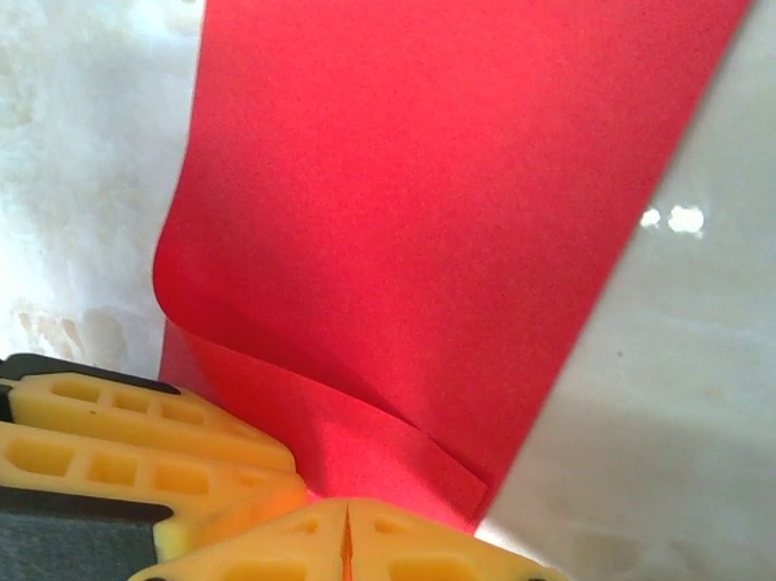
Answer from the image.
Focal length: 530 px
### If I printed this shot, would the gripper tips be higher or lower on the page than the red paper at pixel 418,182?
Lower.

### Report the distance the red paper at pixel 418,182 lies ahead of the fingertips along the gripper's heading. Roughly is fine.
2 cm.

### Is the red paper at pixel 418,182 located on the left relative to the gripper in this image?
No.

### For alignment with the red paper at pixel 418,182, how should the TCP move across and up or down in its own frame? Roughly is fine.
Right by 1 cm, then up by 5 cm.

